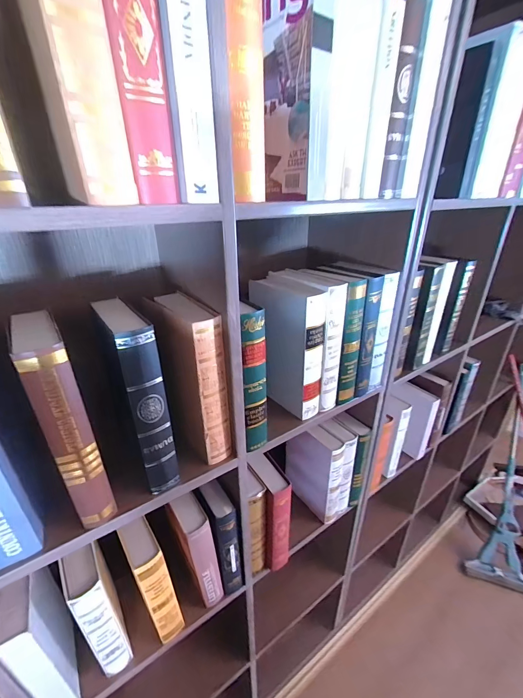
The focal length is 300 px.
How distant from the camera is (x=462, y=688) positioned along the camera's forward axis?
1470mm

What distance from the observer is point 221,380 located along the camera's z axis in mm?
467

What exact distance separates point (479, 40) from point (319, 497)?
40.62 inches

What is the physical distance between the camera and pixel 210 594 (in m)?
0.652

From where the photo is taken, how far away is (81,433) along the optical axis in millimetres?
370

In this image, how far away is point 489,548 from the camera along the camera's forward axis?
143.6 centimetres

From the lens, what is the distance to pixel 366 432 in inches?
30.21

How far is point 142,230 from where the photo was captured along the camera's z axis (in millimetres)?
577

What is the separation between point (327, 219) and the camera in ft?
2.377

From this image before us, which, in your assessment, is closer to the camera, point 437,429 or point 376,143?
point 376,143

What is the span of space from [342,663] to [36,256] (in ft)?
6.774

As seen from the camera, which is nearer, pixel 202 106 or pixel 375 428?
pixel 202 106

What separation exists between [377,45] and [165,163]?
35.4cm

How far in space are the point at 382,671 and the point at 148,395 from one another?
1997mm

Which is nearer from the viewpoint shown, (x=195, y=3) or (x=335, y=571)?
(x=195, y=3)

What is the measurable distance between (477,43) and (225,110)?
0.593m

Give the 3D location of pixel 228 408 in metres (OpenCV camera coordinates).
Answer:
(-0.055, 0.099, 0.502)

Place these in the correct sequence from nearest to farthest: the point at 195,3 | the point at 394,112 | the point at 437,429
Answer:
the point at 195,3 → the point at 394,112 → the point at 437,429

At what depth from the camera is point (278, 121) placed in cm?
41.8

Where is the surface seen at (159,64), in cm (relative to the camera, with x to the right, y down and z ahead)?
(-9.5, -26.4, 28.1)

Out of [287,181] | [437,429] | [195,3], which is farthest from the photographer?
[437,429]

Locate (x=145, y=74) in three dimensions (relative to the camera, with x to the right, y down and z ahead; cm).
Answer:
(-10.7, -25.2, 27.9)

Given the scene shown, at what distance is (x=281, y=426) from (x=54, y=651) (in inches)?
22.46
